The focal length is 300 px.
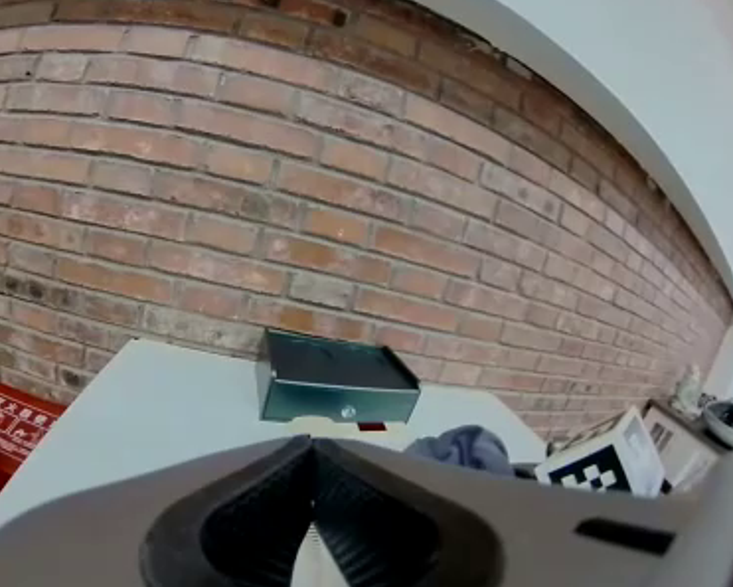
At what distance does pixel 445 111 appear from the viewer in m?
0.494

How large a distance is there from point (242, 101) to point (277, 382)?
42.9 centimetres

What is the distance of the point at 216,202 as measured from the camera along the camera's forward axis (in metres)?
0.425

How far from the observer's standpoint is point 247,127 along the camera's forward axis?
407 millimetres

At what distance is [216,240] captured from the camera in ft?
1.448

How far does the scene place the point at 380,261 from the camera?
1.762 ft

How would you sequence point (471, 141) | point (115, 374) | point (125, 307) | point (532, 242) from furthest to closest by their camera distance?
point (532, 242), point (471, 141), point (125, 307), point (115, 374)

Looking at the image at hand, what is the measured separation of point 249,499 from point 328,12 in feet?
2.013

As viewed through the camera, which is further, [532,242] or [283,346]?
[532,242]

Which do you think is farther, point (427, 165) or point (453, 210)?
point (453, 210)

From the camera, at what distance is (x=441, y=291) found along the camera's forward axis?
0.593 meters

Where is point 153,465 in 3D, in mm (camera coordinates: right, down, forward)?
(-223, 191, 246)

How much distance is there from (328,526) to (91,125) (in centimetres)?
60.4

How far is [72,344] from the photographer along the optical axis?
15.79 inches

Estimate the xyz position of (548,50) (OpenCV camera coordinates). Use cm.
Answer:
(33.3, -41.3, 40.7)

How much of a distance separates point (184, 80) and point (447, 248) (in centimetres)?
54.4

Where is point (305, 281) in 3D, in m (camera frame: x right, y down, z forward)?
(-0.105, -0.021, 0.506)

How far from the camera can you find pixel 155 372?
0.384 m

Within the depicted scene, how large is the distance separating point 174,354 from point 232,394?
13.8 centimetres

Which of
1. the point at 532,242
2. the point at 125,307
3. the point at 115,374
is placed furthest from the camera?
the point at 532,242

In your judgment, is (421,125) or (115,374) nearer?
(115,374)

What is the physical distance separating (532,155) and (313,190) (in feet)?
1.526

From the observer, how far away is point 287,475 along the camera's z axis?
8.4 cm
